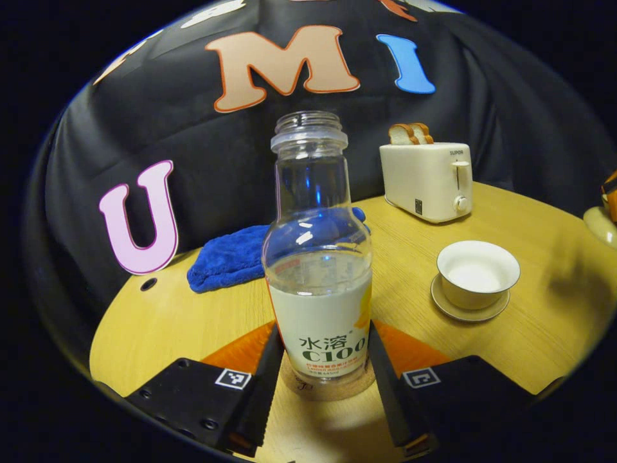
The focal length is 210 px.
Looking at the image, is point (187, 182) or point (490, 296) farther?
point (187, 182)

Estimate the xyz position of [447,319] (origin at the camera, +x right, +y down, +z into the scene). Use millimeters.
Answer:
(129, 95, 145)

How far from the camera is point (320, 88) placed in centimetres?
35.9

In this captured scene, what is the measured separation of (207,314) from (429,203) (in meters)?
0.394

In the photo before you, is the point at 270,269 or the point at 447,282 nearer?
the point at 270,269

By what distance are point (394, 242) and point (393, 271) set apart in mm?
76

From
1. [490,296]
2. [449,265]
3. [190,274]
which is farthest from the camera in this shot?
[190,274]

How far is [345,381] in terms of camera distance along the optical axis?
10.0 cm

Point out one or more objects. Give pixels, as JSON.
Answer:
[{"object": "coaster", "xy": [327, 391]}, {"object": "water bottle", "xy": [319, 257]}]

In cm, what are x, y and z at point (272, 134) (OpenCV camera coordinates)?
(-8.1, -23.9, 39.6)

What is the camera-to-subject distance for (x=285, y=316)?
0.299 feet

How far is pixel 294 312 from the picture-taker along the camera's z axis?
0.087 m

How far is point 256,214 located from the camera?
477 millimetres

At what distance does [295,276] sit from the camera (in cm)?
8.3

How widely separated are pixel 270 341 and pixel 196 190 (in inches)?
16.95

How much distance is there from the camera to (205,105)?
330mm

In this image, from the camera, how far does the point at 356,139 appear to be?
444 millimetres
